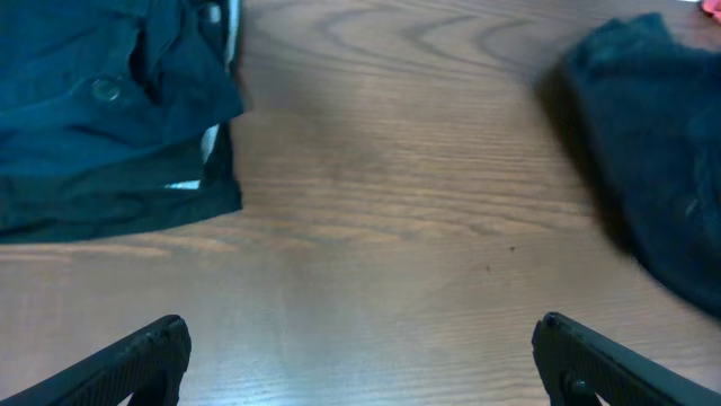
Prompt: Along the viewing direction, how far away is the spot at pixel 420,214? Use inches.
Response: About 15.5 in.

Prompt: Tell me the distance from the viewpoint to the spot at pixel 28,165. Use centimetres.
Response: About 26.8 cm.

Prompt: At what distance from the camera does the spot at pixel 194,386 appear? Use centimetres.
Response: About 31.1 cm.

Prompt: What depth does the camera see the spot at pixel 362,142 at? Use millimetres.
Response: About 399 mm.

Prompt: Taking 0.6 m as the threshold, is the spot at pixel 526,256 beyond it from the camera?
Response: No.

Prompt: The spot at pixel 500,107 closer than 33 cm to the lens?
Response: No.

